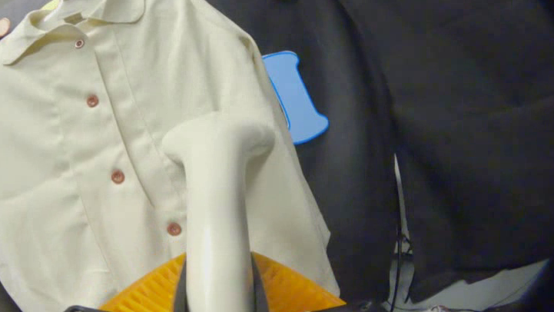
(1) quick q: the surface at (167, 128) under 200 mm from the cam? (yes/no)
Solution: no
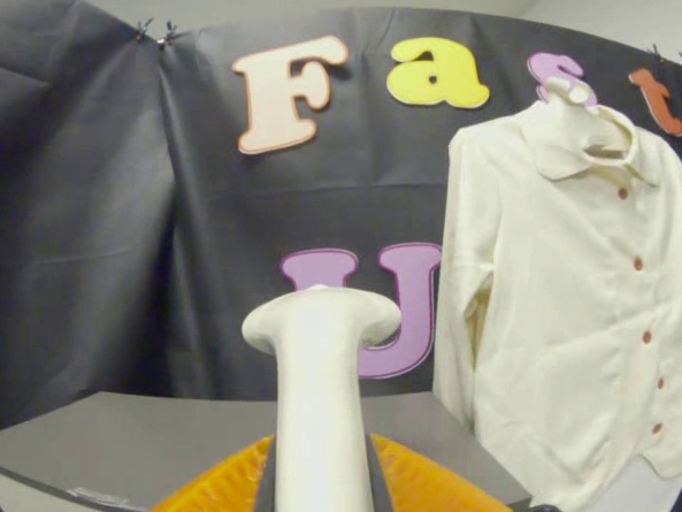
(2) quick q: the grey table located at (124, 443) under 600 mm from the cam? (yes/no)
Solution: yes
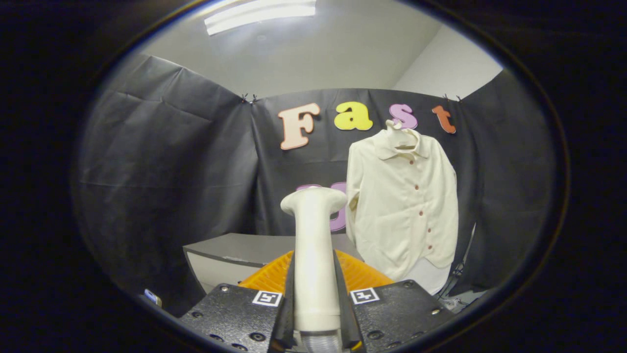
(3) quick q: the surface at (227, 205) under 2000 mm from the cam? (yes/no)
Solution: yes
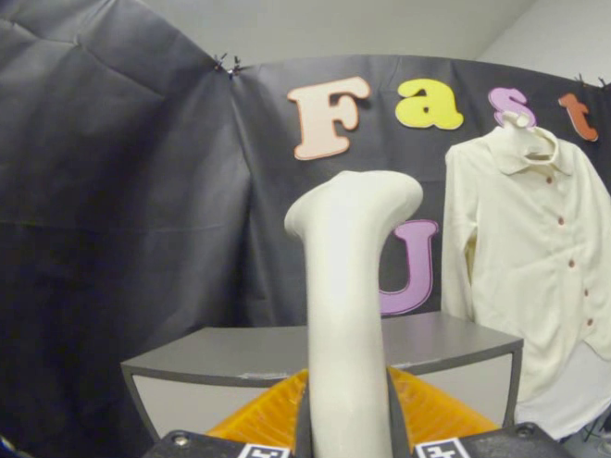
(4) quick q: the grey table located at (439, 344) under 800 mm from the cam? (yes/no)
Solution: yes
